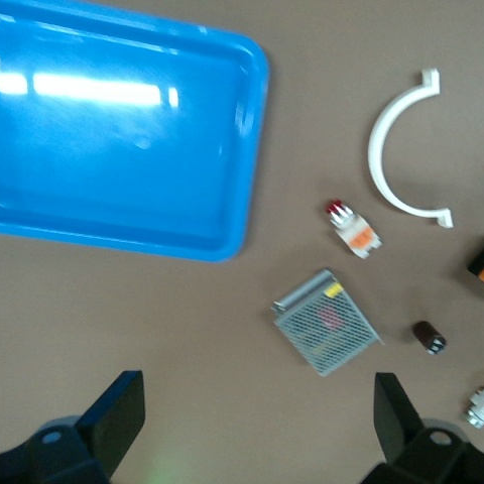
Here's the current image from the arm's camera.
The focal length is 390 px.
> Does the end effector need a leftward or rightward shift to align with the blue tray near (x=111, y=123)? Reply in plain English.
The side of the gripper that the blue tray near (x=111, y=123) is on is the left.
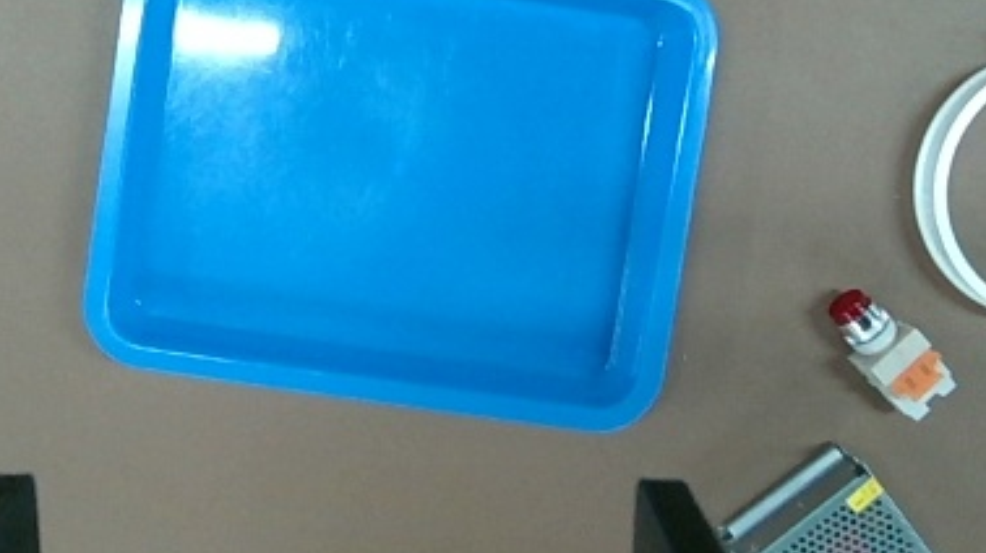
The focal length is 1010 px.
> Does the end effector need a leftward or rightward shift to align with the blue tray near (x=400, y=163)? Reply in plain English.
The side of the gripper that the blue tray near (x=400, y=163) is on is the right.
